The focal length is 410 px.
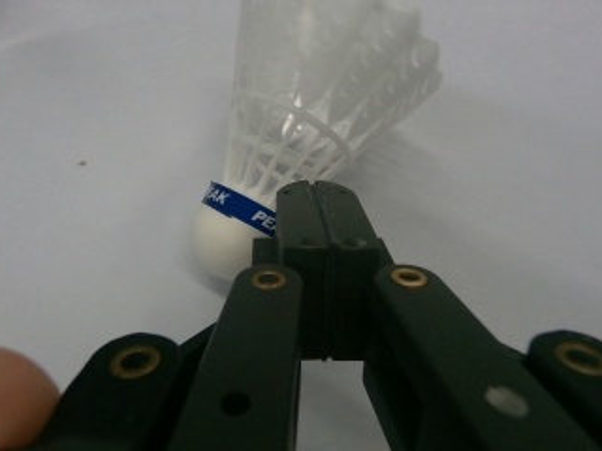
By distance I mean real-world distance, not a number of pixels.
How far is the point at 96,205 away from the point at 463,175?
0.411 feet

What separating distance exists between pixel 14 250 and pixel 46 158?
37 mm

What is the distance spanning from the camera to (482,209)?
13.3 cm

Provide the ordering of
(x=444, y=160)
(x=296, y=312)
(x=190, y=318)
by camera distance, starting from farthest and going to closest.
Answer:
1. (x=444, y=160)
2. (x=190, y=318)
3. (x=296, y=312)

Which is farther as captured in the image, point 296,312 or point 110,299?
point 110,299

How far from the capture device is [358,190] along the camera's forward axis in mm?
138

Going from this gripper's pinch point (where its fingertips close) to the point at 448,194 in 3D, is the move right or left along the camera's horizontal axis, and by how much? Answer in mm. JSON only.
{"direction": "right", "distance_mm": 44}

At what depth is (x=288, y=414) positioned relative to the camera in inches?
1.88

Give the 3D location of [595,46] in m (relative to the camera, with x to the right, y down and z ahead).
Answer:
(0.113, -0.069, 0.162)

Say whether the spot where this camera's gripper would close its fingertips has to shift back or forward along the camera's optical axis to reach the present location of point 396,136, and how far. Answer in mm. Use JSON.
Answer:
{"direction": "forward", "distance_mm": 34}

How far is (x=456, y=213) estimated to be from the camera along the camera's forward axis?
13.3cm

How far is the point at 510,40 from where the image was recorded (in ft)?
0.540

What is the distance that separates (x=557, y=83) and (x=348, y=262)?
0.129m

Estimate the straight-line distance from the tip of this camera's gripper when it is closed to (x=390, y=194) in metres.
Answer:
0.039

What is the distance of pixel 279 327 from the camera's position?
6.2 centimetres

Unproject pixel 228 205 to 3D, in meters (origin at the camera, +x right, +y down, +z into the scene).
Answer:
(-0.018, -0.005, 0.102)

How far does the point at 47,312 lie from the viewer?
12.3 centimetres

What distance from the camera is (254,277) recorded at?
0.075 meters

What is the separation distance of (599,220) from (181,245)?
0.431 feet

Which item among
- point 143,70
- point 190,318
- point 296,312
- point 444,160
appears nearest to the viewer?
point 296,312

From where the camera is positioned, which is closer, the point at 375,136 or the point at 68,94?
the point at 375,136

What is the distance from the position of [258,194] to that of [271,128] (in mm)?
17

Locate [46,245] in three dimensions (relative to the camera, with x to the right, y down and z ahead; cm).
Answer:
(-8.5, 0.7, 13.3)

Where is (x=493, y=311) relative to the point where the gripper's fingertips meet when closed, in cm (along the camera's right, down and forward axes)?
(5.1, 1.8, 0.7)

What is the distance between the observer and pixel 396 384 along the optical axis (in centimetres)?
7.0

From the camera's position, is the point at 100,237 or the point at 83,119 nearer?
the point at 100,237

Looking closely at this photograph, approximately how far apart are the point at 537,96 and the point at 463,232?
2.53 inches
